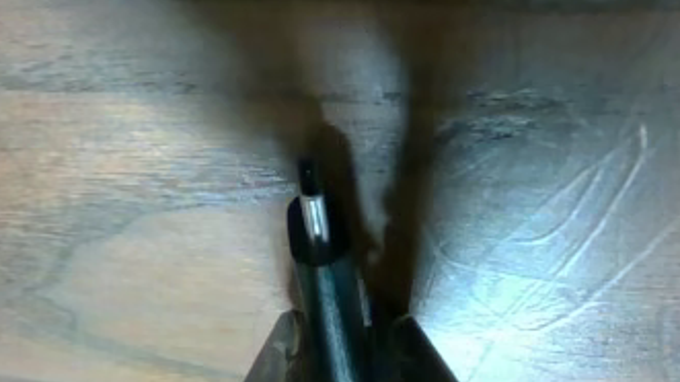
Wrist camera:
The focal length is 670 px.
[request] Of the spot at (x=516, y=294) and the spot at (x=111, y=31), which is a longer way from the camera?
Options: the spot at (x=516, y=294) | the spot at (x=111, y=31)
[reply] the spot at (x=516, y=294)
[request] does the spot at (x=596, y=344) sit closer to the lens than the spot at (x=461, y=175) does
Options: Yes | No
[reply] No
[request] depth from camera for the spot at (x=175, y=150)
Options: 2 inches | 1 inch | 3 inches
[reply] 3 inches
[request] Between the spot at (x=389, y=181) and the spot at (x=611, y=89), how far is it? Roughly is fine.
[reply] 1 inch
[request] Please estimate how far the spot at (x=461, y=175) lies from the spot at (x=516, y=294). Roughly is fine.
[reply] 1 inch
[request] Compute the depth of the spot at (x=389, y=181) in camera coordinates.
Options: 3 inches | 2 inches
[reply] 3 inches
